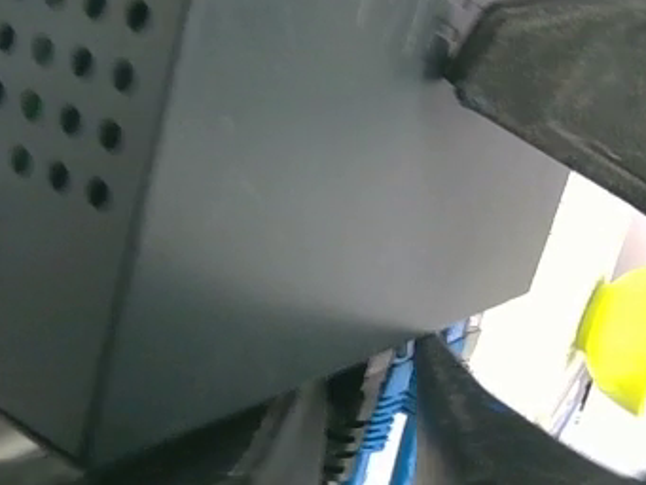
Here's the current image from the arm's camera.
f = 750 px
Quick one: depth of the surface at (499,232)?
Answer:
14.6 centimeters or so.
How far is it from the surface at (33,228) over to the surface at (129,470)?
Answer:
My estimate is 2.7 centimeters.
How far away from the viewer does the surface at (347,2) sit?
Answer:
Somewhere near 7.4 centimeters.
Along the viewing direction, how far away is the surface at (95,161)?
Answer:
I'd estimate 6.2 centimeters.
Where along the depth axis is the surface at (129,470), counting from the camera?
Answer:
It's about 7.6 centimeters away.
Find the depth of the surface at (139,448).
Answer:
Close to 7.1 centimeters.
4 centimeters — is the surface at (33,228) closer than that to the camera? (Y/N)
Answer:
N.
